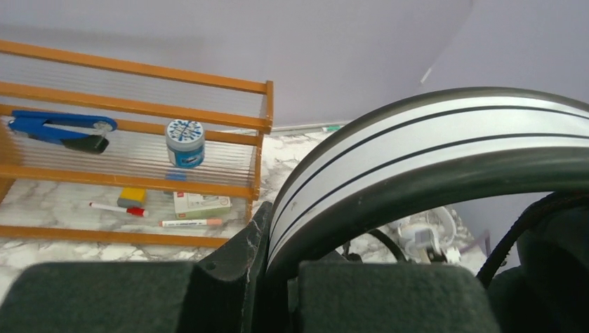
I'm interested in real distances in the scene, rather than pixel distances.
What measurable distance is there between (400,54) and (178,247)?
729 mm

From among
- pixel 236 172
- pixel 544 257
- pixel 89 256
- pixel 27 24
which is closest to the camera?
pixel 544 257

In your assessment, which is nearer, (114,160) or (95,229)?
(114,160)

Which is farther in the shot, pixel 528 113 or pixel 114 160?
pixel 114 160

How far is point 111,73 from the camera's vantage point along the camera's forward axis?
1.535 ft

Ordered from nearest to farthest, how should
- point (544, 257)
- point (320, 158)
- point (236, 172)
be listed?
point (320, 158)
point (544, 257)
point (236, 172)

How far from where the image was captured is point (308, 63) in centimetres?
74.1

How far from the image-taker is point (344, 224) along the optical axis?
69mm

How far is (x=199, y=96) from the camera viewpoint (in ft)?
1.640

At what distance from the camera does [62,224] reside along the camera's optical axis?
0.589 m

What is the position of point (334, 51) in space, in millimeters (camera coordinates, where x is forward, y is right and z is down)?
(737, 97, -279)

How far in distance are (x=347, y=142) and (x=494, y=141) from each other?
0.036 metres

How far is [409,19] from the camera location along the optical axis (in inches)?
28.69

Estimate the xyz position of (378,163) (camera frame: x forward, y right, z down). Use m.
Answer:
(0.072, 0.020, -0.001)

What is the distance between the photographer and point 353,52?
0.759 metres

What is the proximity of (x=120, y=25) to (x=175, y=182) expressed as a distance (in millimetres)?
293

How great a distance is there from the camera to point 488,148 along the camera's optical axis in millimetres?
61

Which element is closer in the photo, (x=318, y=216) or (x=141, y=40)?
(x=318, y=216)

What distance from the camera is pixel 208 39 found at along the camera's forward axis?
23.95 inches

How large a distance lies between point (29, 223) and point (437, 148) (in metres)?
0.747

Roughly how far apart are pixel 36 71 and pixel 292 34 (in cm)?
45.4

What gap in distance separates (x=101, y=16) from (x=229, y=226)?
1.486 feet

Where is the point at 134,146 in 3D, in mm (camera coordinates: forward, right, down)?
(558, -294, -36)
